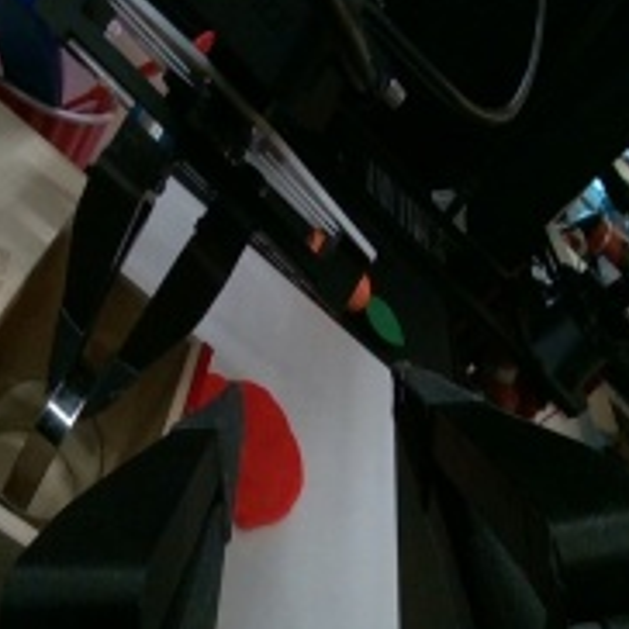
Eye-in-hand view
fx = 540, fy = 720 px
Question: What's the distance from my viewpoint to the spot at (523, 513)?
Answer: Roughly 7.9 centimetres.

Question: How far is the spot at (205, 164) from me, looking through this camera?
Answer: Roughly 21.0 centimetres.

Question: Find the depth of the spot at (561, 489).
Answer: Roughly 8.2 centimetres.

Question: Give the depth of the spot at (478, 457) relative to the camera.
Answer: Roughly 9.4 centimetres.

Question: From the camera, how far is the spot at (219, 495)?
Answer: Roughly 11.7 centimetres.

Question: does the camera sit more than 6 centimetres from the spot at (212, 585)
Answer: Yes.

